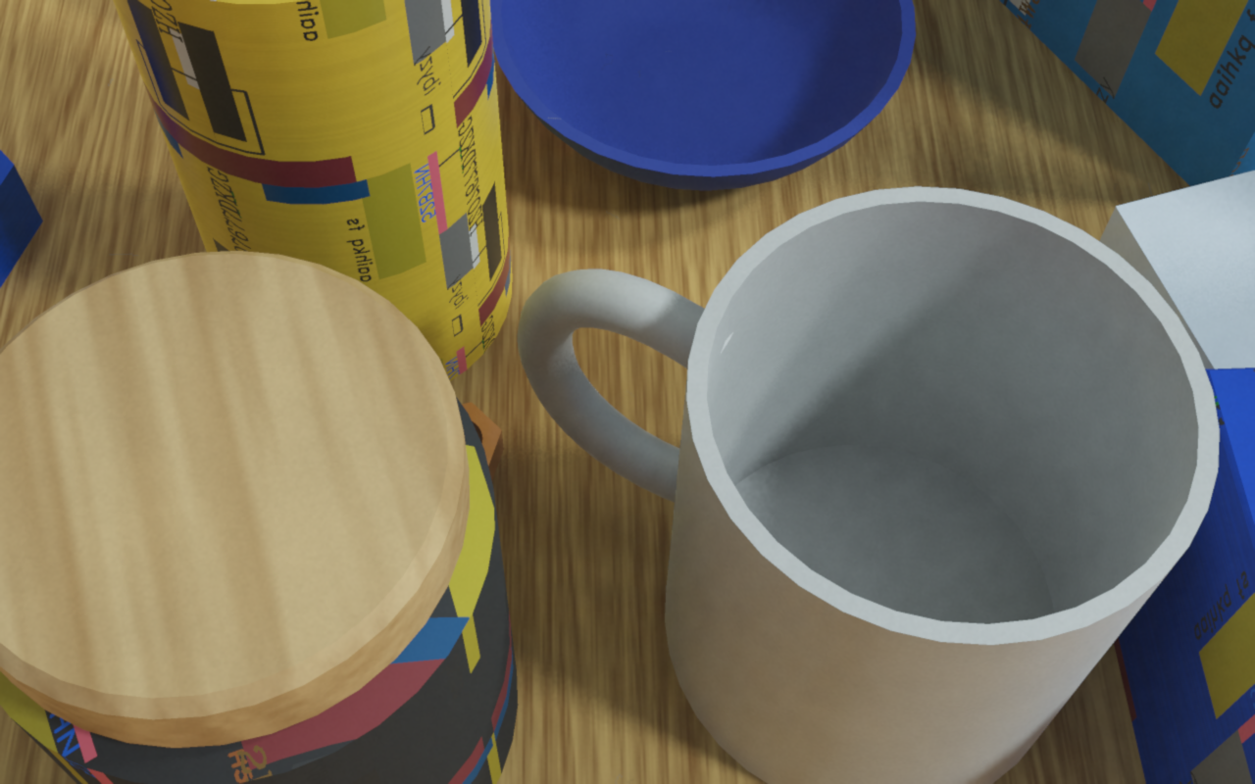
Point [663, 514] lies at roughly 31.0 cm from the camera.
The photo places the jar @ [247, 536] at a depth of 19.4 cm.
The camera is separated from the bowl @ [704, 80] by 36.6 cm.
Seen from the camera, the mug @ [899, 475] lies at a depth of 31.1 cm.
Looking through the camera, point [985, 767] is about 26.3 cm away.
